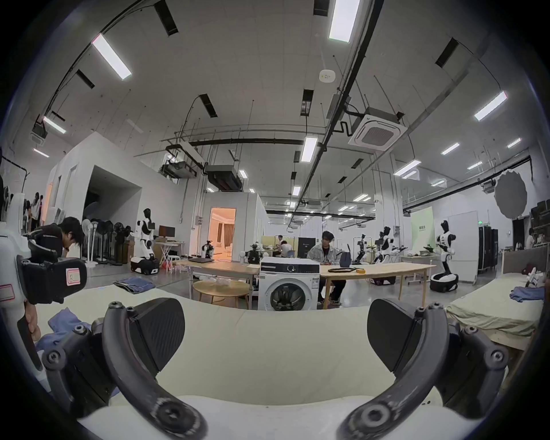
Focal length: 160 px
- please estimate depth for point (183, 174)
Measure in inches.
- 218.5 in from the camera.
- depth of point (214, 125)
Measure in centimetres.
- Around 547.5 cm.
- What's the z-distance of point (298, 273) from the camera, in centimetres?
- Approximately 150.7 cm.
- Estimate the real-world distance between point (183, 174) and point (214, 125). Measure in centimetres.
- About 228.1 cm.
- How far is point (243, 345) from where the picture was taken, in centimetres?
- Roughly 56.8 cm.
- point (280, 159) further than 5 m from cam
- yes
